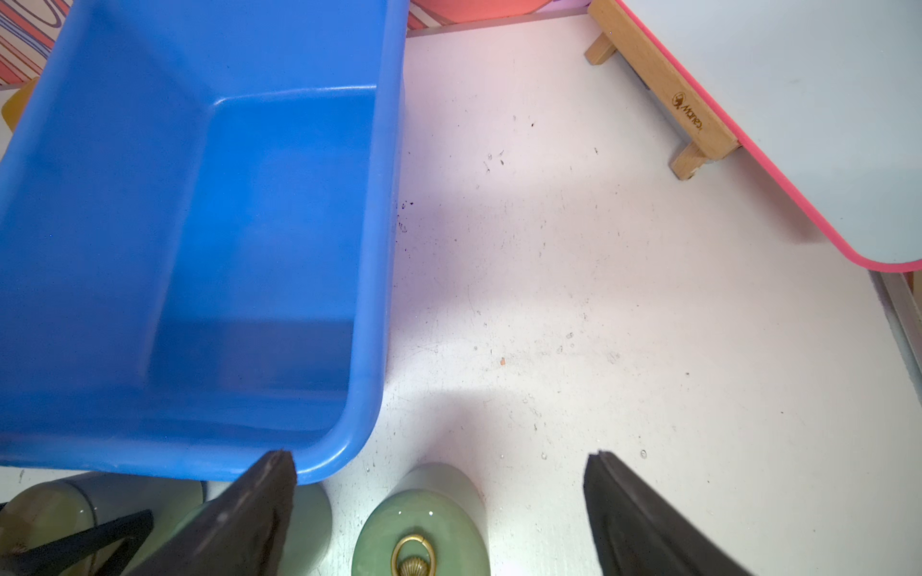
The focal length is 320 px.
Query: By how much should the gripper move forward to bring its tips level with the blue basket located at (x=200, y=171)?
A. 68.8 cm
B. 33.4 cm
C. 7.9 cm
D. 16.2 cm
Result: B.
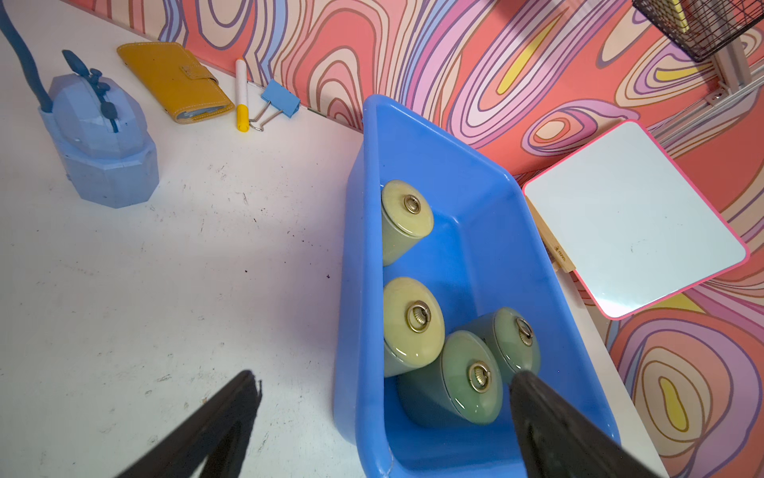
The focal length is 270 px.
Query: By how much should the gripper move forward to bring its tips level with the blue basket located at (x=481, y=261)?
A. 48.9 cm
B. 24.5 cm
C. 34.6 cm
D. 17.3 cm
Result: C.
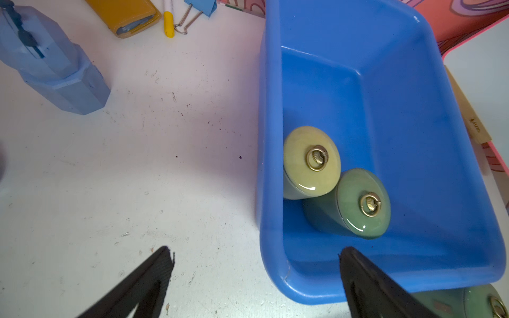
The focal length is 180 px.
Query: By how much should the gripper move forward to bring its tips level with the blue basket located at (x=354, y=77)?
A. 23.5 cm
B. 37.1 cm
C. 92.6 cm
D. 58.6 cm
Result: B.
